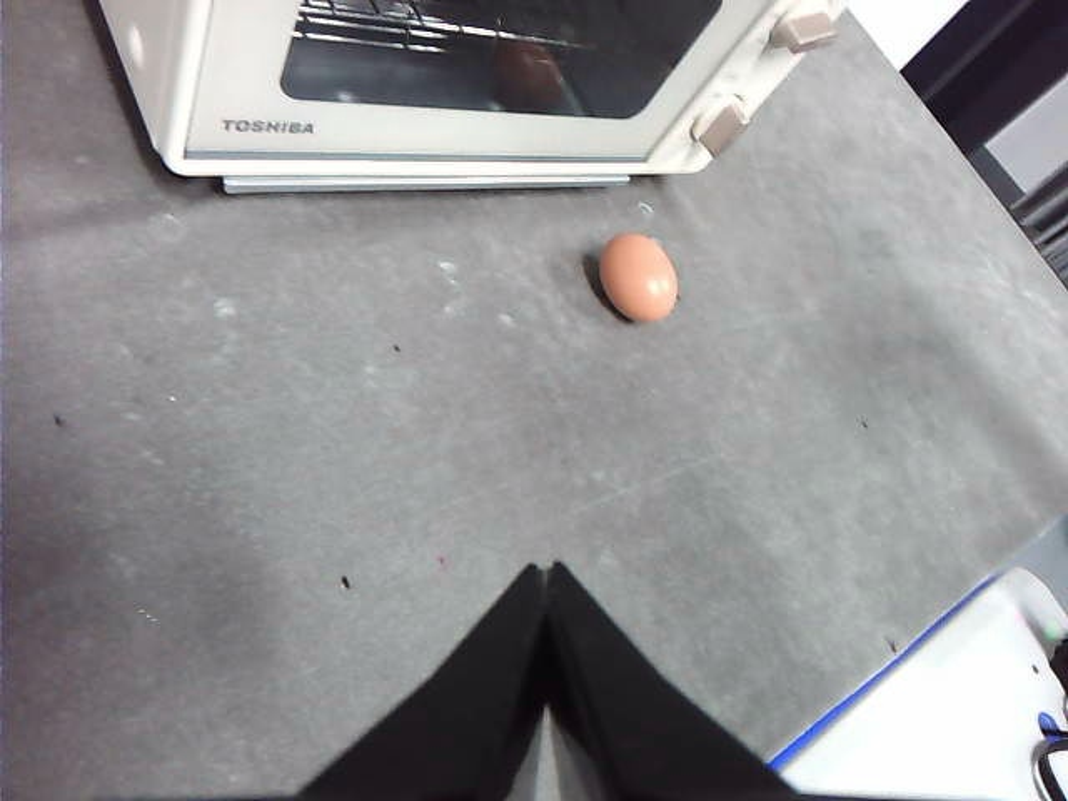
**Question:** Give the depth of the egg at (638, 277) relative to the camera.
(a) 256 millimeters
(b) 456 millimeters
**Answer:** b

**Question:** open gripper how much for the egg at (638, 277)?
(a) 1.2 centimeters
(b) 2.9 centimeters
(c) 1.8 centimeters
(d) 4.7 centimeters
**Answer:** d

